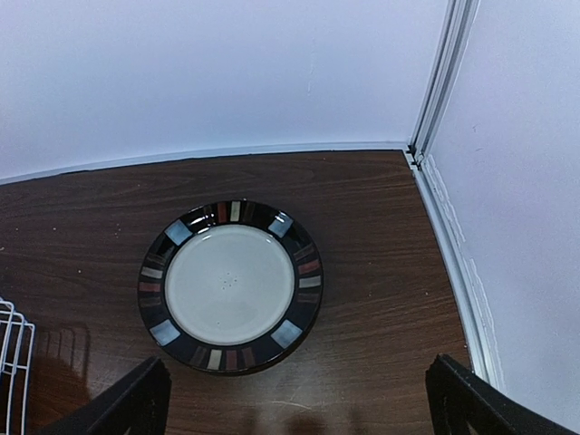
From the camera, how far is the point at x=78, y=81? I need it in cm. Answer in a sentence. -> In this image, the depth of the point at x=78, y=81 is roughly 38.2 centimetres.
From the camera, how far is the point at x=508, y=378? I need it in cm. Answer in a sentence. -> In this image, the depth of the point at x=508, y=378 is roughly 27.7 centimetres.
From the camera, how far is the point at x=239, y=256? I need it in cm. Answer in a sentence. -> In this image, the depth of the point at x=239, y=256 is roughly 37.6 centimetres.
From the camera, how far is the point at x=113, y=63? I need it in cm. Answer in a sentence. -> In this image, the depth of the point at x=113, y=63 is roughly 37.3 centimetres.
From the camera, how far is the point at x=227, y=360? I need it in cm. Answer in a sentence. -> In this image, the depth of the point at x=227, y=360 is roughly 28.9 centimetres.
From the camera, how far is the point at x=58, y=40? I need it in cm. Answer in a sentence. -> In this image, the depth of the point at x=58, y=40 is roughly 32.0 centimetres.
